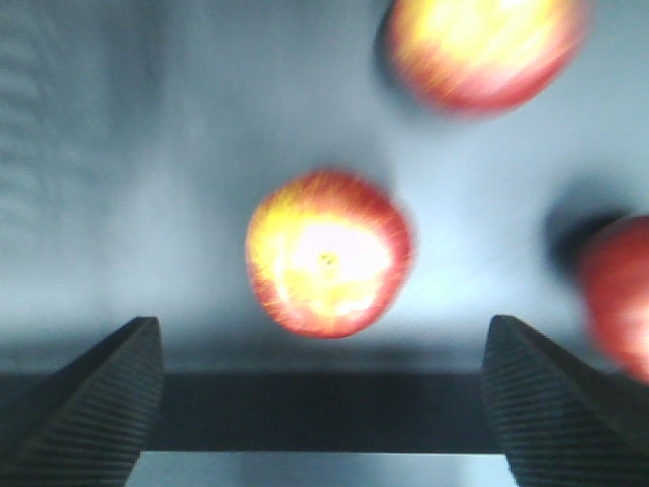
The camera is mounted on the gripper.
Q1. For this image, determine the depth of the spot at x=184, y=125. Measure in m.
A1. 0.260 meters.

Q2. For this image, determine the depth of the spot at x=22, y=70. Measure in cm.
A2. 26.1 centimeters.

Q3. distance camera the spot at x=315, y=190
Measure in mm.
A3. 190 millimeters.

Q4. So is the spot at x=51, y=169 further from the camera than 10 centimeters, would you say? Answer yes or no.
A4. Yes.

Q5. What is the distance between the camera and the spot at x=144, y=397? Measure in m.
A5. 0.109 meters.

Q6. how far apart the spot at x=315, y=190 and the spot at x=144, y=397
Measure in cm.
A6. 10.2 centimeters.

